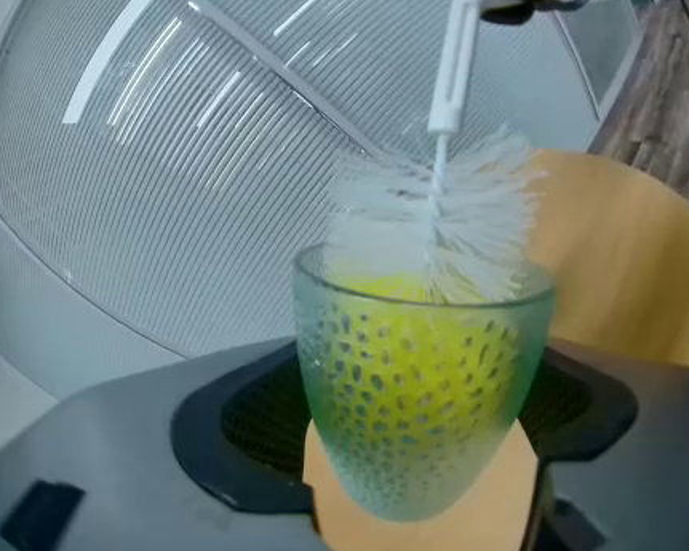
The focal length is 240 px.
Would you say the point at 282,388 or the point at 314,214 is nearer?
the point at 282,388

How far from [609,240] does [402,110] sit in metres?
0.65

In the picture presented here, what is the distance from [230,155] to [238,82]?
0.20 m

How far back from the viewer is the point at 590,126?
64.8 cm

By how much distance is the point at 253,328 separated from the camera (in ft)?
3.00

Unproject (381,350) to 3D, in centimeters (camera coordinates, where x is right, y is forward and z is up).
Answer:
(0.9, 6.0, -1.9)

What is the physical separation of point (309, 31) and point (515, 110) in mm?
769

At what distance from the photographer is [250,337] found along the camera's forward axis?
934 millimetres

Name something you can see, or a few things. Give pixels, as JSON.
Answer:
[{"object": "green dimpled glass cup", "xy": [419, 384]}]

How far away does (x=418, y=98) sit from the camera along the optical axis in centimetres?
58.1

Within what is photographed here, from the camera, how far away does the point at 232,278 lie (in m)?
0.80

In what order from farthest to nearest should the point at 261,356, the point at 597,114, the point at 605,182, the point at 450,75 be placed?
the point at 597,114 → the point at 605,182 → the point at 261,356 → the point at 450,75

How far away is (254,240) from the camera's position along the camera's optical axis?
2.468 feet

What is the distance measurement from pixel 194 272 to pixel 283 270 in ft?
0.96

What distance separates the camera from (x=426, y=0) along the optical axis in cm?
40.3

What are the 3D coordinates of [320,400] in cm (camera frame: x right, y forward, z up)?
(-0.9, 8.3, -4.3)

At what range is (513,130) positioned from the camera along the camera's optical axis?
64.5 cm

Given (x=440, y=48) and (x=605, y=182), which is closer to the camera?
(x=605, y=182)
